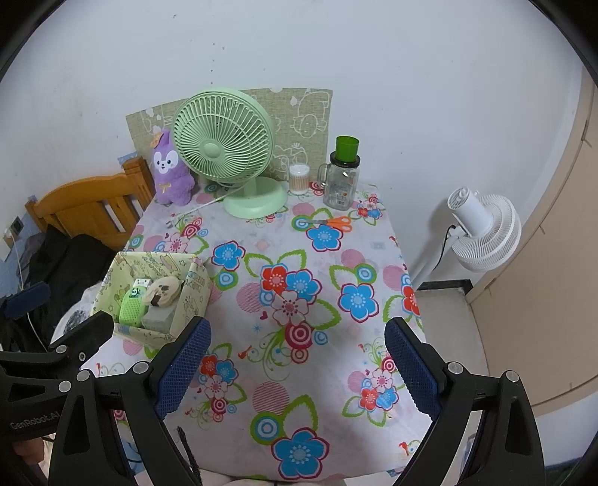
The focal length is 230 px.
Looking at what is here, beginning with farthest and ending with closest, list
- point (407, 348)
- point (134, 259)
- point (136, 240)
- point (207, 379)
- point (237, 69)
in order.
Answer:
point (136, 240) > point (237, 69) > point (134, 259) > point (207, 379) > point (407, 348)

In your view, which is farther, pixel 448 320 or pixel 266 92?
pixel 448 320

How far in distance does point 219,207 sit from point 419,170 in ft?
2.05

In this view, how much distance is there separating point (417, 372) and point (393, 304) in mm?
368

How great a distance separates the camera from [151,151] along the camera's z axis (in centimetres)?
55.7

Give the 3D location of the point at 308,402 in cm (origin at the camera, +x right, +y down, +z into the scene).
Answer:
(1.7, 22.7, 30.6)

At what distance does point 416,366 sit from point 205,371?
35.6 cm

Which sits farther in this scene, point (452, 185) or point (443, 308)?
point (443, 308)

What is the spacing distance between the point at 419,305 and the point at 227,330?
3.889 ft

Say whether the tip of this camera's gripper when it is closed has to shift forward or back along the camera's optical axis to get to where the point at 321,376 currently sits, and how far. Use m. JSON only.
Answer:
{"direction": "forward", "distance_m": 0.204}

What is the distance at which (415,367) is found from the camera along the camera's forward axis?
7.8 centimetres

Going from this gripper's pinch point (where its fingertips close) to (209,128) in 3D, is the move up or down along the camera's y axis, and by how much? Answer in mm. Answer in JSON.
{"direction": "up", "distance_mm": 257}

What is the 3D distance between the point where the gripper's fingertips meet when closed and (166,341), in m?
0.25

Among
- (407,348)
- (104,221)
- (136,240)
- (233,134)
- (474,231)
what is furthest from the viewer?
(104,221)

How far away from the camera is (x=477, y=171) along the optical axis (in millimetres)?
601

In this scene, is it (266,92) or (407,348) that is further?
(266,92)

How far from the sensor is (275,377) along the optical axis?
13.03 inches

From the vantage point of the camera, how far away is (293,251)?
496 millimetres

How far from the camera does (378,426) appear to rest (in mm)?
273

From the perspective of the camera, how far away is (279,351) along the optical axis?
36.0 cm

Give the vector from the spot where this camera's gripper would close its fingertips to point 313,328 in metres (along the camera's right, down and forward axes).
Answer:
(0.027, 0.090, 0.256)

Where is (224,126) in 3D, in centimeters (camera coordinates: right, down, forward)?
(-12.4, -21.9, 33.4)

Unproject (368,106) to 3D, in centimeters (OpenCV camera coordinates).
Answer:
(18.6, -39.0, 49.0)

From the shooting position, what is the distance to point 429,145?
1.842 feet

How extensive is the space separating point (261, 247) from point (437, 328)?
3.797 feet

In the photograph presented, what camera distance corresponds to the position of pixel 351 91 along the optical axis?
1.507 ft

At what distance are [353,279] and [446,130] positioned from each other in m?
0.55
